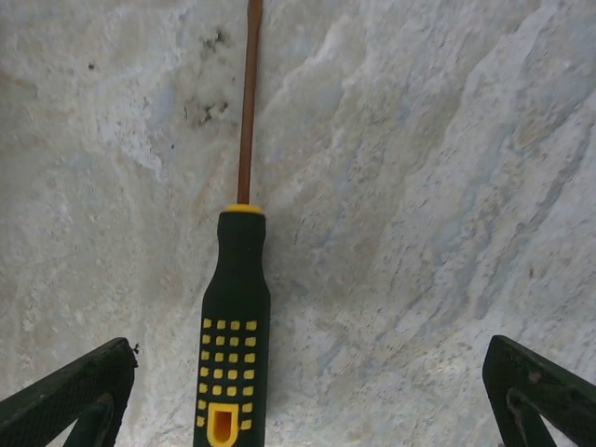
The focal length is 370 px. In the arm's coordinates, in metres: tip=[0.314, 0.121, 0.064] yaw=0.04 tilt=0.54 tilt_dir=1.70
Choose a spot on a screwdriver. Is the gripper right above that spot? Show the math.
Screwdriver: pixel (237, 302)
Spot straight below the gripper: (316, 318)
Gap right in the picture ≈ -0.028 m
Gap up in the picture ≈ 0.010 m
Picture right, in the arm's axes = (cos(yaw), sin(yaw)) = (cos(0.04), sin(0.04)) = (0.999, 0.040)
Picture up, in the arm's axes = (-sin(yaw), cos(yaw)) = (-0.040, 0.999)
Move = gap right × picture right + gap up × picture up = -0.028 × (0.999, 0.040) + 0.010 × (-0.040, 0.999) = (-0.028, 0.009) m
Goal = tip + move = (0.314, 0.121) + (-0.028, 0.009) = (0.286, 0.130) m
Distance to move = √((-0.028)² + 0.009²) = 0.029 m
Lined up (within 0.02 m)? 0.029 ≥ 0.02, so no
